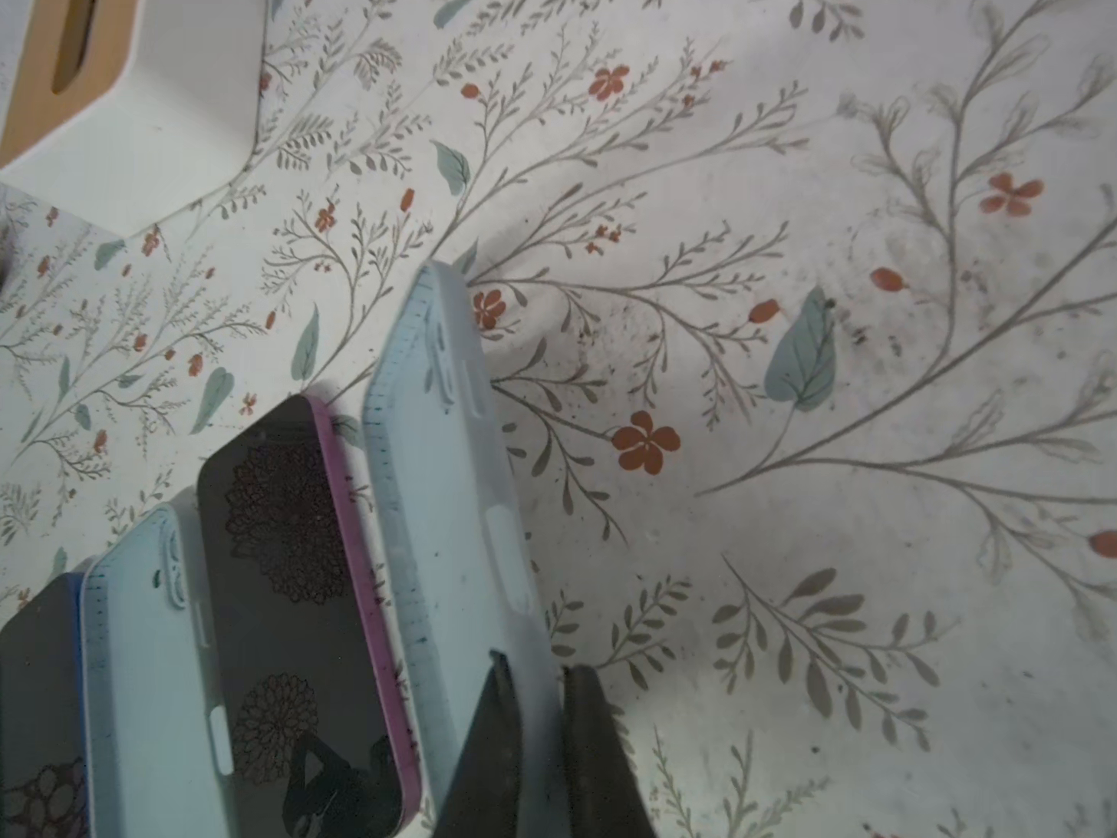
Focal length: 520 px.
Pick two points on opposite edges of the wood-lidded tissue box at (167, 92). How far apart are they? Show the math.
True size ~ 12.9 cm
Opposite edges: (15, 79), (257, 101)
Size in the image = sqrt((257 - 15)**2 + (101 - 79)**2) = 243 px
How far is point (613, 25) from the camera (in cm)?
19.5
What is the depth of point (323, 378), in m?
0.22
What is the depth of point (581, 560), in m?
0.15
